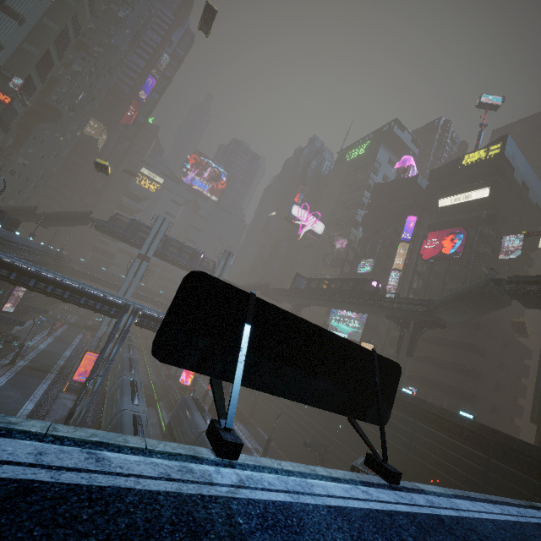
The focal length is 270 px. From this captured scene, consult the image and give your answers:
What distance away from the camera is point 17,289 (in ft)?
120

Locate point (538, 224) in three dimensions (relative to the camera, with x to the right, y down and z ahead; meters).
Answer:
(47.75, -8.20, 48.12)

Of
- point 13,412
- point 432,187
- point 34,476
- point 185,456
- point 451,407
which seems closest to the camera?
point 34,476

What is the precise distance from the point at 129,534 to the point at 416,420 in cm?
3105

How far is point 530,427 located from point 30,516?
8632 cm

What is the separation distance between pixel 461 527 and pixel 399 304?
30883 millimetres

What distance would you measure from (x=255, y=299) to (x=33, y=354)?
150 ft

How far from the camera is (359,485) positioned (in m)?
5.68

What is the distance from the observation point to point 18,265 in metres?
22.8

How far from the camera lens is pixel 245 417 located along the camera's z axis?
46.8 meters

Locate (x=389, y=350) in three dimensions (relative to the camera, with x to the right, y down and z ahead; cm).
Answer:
(2291, 1541, 5219)

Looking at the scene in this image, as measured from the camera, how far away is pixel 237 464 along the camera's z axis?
4.52 metres

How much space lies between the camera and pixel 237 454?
4543mm

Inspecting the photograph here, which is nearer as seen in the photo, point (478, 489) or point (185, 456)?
point (185, 456)

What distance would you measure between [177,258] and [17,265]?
98.3 feet

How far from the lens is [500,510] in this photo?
25.7 ft

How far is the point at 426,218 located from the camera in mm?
55750

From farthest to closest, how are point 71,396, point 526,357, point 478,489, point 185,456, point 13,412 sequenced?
point 526,357
point 71,396
point 13,412
point 478,489
point 185,456

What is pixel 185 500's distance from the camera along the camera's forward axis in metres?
3.19

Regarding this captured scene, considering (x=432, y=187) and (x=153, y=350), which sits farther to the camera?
(x=432, y=187)

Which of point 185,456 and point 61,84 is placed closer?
point 185,456

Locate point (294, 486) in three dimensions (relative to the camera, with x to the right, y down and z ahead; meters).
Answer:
(0.40, 3.61, 4.52)

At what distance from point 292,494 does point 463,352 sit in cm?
3986
